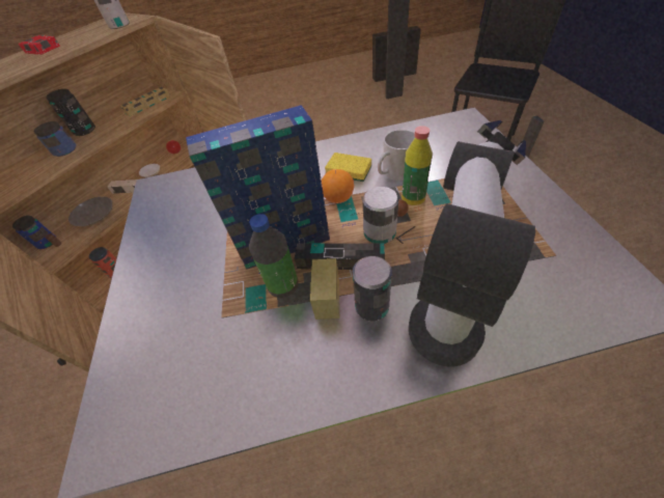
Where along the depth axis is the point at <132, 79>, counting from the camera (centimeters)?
144.9 cm
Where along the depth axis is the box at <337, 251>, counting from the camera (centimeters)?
68.2 cm
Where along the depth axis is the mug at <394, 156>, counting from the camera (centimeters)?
81.4 cm
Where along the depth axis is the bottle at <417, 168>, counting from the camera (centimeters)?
71.6 cm
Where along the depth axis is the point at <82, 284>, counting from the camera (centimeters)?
155.0 cm
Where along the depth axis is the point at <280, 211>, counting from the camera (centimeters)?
63.8 cm
